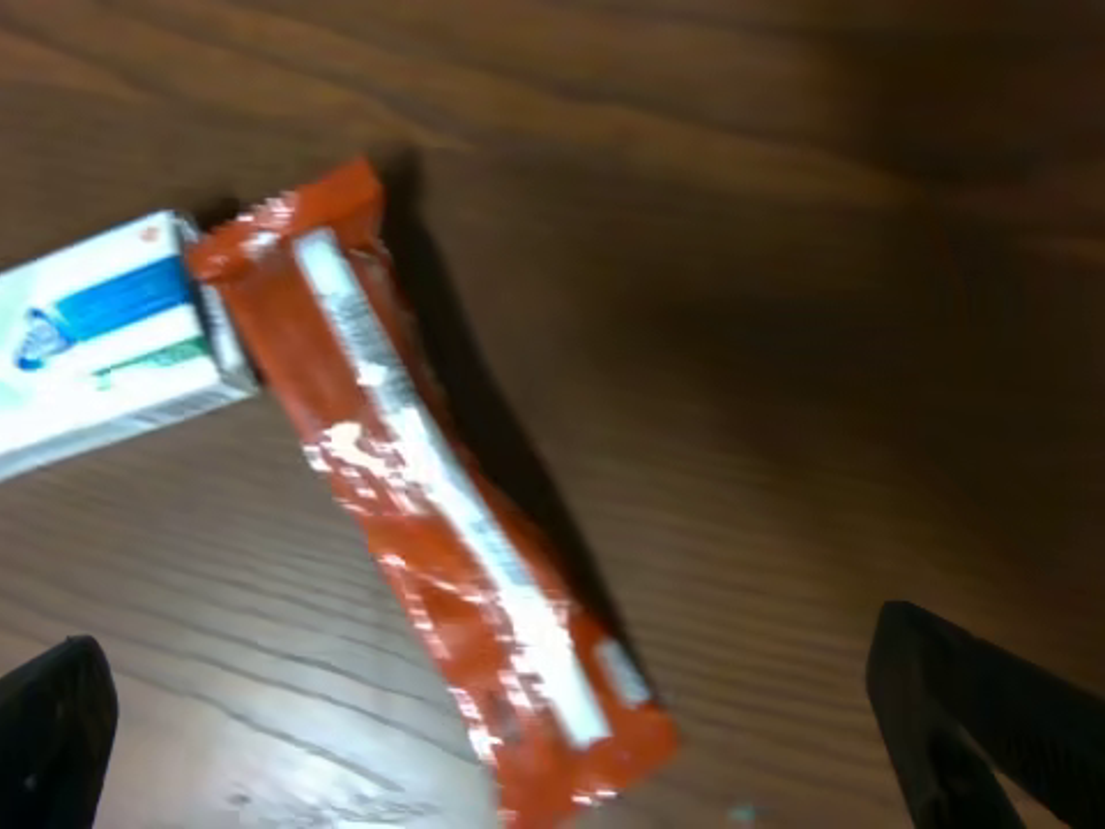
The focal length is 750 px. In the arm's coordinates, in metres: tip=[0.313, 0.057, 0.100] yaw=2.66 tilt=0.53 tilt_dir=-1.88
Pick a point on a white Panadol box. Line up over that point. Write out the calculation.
White Panadol box: at (5, 404)
Going straight down, the gripper lands at: (509, 587)
Error right in the image ~ -0.134 m
Error up in the image ~ 0.045 m
Image right, in the arm's axes = (cos(yaw), sin(yaw)) = (cos(2.66), sin(2.66)) = (-0.886, 0.463)
Image up, in the arm's axes = (-sin(yaw), cos(yaw)) = (-0.463, -0.886)
Move = error right * image right + error up * image up = -0.134 * (-0.886, 0.463) + 0.045 * (-0.463, -0.886) = (0.098, -0.102) m
Target = tip + move = (0.313, 0.057) + (0.098, -0.102) = (0.411, -0.045) m
Length of the move = sqrt(0.098**2 + (-0.102)**2) = 0.141 m
Lined up before moving (within 0.02 m)? 0.141 >= 0.02, so no
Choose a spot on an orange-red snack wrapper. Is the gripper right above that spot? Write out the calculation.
Orange-red snack wrapper: at (433, 505)
Going straight down, the gripper lands at: (509, 587)
Error right in the image ~ -0.018 m
Error up in the image ~ 0.020 m
Image right, in the arm's axes = (cos(yaw), sin(yaw)) = (cos(2.66), sin(2.66)) = (-0.886, 0.463)
Image up, in the arm's axes = (-sin(yaw), cos(yaw)) = (-0.463, -0.886)
Move = error right * image right + error up * image up = -0.018 * (-0.886, 0.463) + 0.020 * (-0.463, -0.886) = (0.007, -0.026) m
Target = tip + move = (0.313, 0.057) + (0.007, -0.026) = (0.320, 0.031) m
Length of the move = sqrt(0.007**2 + (-0.026)**2) = 0.027 m
Lined up (within 0.02 m)? 0.027 >= 0.02, so no
